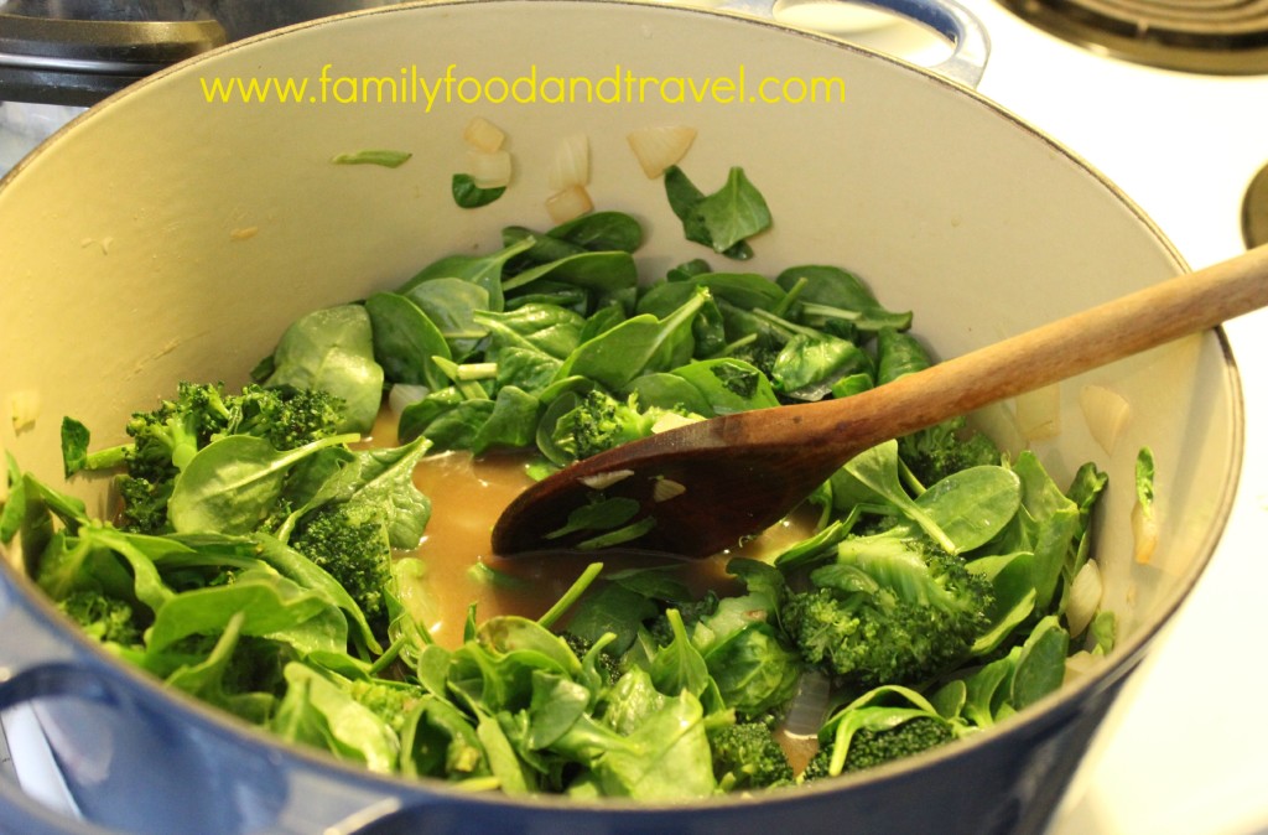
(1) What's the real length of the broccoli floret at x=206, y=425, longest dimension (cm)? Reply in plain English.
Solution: I'd guess 5.6 centimetres.
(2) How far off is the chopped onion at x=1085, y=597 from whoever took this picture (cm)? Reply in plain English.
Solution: I'd estimate 40.0 centimetres.
